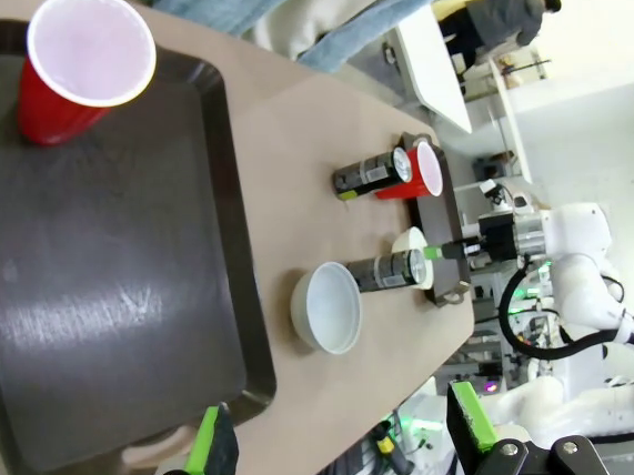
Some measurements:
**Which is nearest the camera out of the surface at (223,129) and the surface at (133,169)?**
the surface at (133,169)

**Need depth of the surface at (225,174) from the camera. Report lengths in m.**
around 0.420 metres

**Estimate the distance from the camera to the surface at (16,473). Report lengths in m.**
around 0.202 metres

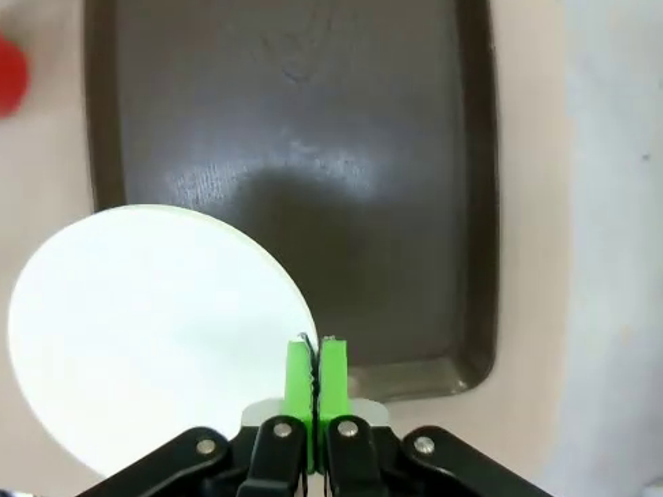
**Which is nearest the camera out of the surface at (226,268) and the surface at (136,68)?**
the surface at (226,268)

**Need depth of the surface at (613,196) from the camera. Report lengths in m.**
around 1.220 metres

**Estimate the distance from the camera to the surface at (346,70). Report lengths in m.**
around 0.331 metres

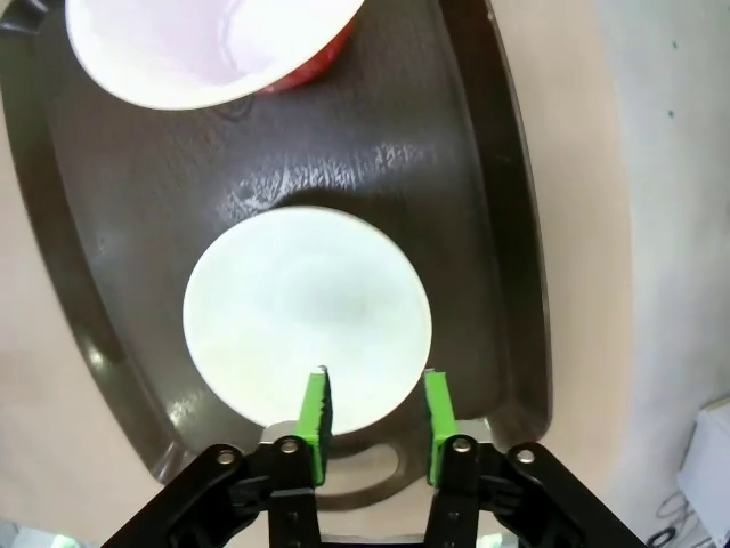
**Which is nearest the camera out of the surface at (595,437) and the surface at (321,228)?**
the surface at (321,228)

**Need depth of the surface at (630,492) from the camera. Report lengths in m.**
around 1.483 metres

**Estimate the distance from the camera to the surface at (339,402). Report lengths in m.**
around 0.192 metres

